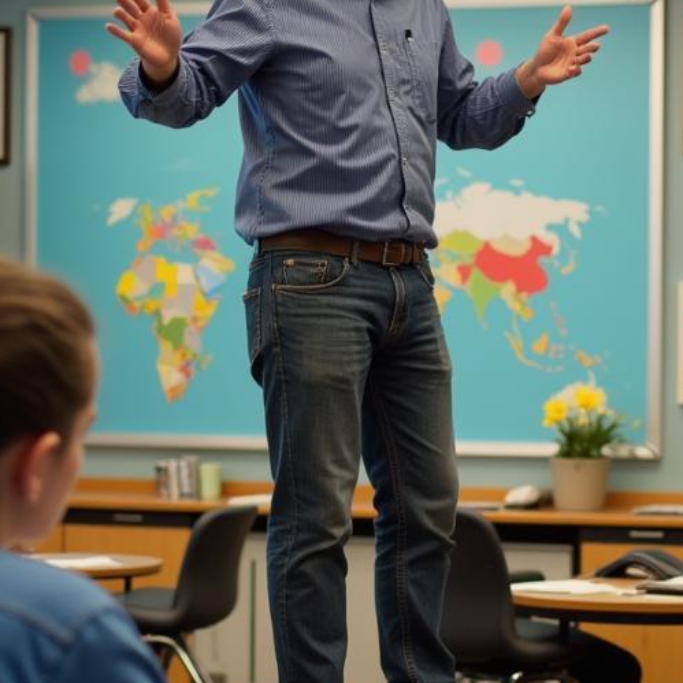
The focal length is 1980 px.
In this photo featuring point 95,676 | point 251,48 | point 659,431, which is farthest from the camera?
point 659,431

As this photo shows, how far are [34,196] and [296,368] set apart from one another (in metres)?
5.63

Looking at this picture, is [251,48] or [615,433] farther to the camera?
[615,433]

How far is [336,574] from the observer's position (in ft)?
10.3

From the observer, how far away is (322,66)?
320cm

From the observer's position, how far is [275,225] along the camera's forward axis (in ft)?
10.3

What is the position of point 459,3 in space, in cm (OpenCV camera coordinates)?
(47, -135, 792)

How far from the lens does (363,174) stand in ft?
10.4

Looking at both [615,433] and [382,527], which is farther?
[615,433]

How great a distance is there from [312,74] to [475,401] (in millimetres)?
4777

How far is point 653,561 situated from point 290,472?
2.59m

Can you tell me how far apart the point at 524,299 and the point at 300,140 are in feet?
15.4

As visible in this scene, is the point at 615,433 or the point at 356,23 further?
the point at 615,433

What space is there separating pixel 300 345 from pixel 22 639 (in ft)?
5.10

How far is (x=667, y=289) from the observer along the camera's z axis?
7.67 m

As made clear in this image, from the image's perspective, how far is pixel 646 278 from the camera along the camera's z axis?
25.1 ft

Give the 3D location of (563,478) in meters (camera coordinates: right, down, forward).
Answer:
(0.84, 0.52, 7.50)

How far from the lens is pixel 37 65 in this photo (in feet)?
27.9

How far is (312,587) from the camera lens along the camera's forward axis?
3.11m

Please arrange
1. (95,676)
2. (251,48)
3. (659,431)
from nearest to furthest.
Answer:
(95,676)
(251,48)
(659,431)

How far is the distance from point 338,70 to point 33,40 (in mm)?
5492

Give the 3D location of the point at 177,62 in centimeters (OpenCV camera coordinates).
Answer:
(-25, -43, 306)

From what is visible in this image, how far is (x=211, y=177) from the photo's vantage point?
826 centimetres
